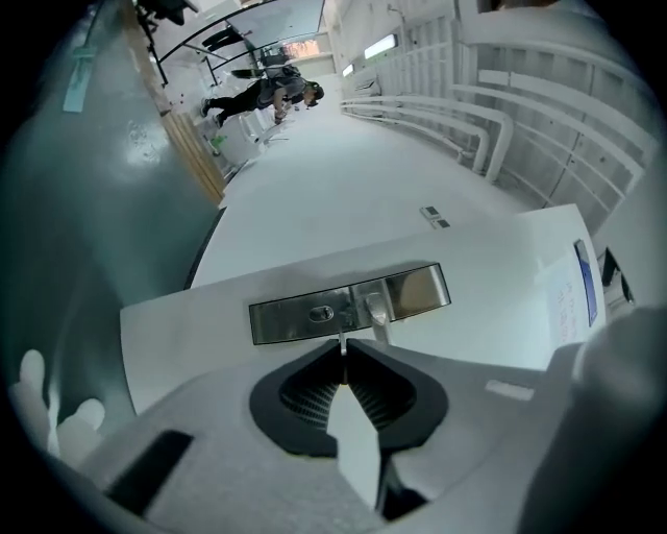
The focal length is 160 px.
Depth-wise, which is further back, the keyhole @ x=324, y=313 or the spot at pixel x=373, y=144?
the spot at pixel x=373, y=144

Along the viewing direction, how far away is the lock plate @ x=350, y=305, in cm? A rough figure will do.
approx. 23 centimeters

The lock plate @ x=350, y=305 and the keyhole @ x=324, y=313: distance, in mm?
approx. 41 millimeters

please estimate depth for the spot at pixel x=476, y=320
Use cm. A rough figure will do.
approx. 21 centimeters

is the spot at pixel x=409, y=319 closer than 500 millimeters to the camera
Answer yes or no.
yes

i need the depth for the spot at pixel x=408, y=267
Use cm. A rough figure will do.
approx. 24 centimeters

